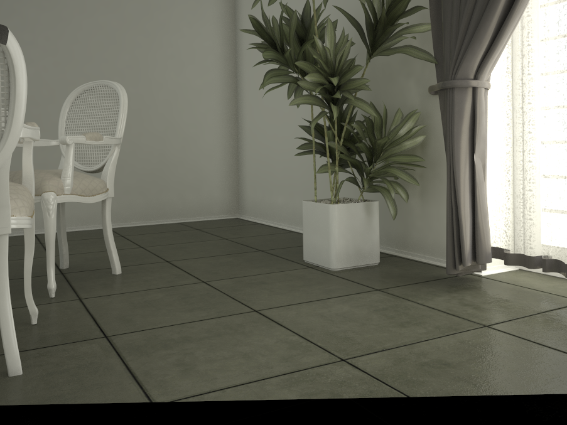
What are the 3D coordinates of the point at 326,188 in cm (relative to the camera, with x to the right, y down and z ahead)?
(32, -18, 403)

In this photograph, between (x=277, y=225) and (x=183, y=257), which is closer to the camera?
(x=183, y=257)

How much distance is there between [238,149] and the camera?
5373 mm

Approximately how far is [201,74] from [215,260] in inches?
95.6

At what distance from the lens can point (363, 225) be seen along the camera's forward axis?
304 centimetres

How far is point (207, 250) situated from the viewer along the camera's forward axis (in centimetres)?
365

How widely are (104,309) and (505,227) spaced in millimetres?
1805

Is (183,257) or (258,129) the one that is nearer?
(183,257)

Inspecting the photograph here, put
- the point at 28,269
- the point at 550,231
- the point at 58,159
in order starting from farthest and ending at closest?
the point at 58,159, the point at 550,231, the point at 28,269

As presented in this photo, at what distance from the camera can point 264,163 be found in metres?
4.89

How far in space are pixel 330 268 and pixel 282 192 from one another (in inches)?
68.0

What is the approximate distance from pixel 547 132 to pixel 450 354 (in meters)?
1.15

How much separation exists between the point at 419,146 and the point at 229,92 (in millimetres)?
2623

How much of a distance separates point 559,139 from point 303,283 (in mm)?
1315

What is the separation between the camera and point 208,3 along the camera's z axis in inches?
201

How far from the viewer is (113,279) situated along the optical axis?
289 cm

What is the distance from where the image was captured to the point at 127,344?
1.91 meters

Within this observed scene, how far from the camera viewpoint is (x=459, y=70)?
95.2 inches

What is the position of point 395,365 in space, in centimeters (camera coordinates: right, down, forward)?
(33, 45, 168)

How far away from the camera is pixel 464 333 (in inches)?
77.1

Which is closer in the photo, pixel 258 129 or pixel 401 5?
pixel 401 5

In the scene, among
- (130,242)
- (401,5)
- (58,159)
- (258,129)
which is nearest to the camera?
(401,5)

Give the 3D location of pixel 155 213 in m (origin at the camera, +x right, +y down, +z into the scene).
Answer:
(-1.16, 0.01, 5.06)
